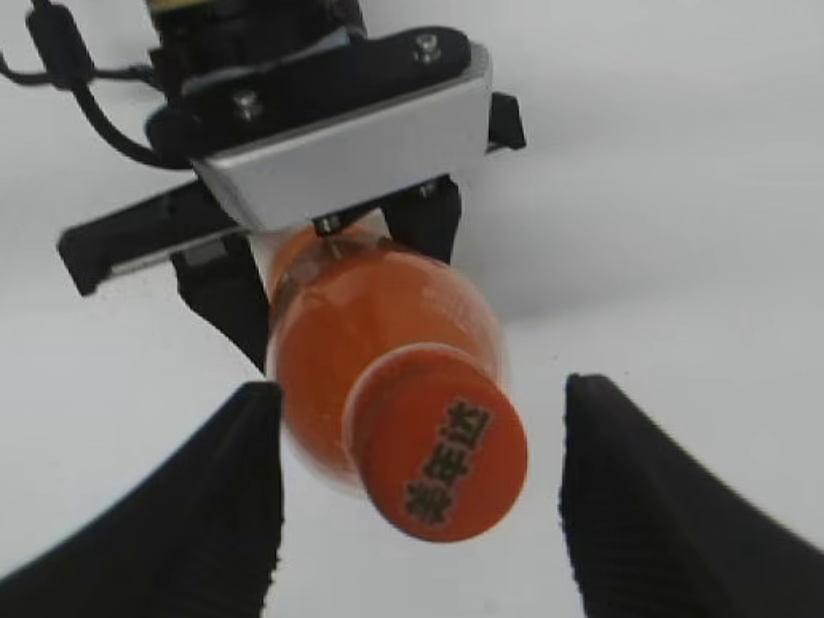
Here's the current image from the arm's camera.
What gripper opening do I need for the orange cap at <438, 446>, in mm? Digits only.

26

I'm trying to tell which is farther from the camera, the bottle or the orange cap at <438, 446>.

bottle

